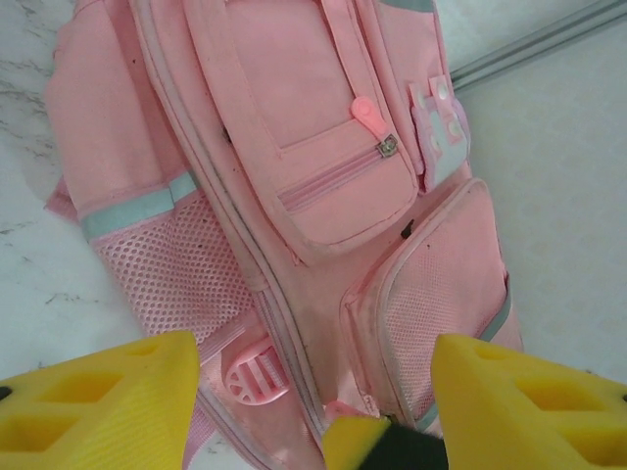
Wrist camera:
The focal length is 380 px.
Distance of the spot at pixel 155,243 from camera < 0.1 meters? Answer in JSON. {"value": false}
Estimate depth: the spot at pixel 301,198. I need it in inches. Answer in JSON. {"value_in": 7.7}
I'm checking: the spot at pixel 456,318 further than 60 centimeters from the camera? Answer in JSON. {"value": false}
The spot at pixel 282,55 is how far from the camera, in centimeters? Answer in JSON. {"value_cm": 19.9}
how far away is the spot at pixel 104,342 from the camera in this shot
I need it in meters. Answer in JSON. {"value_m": 0.206}
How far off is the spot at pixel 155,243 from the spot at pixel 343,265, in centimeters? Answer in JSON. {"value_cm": 10.0}
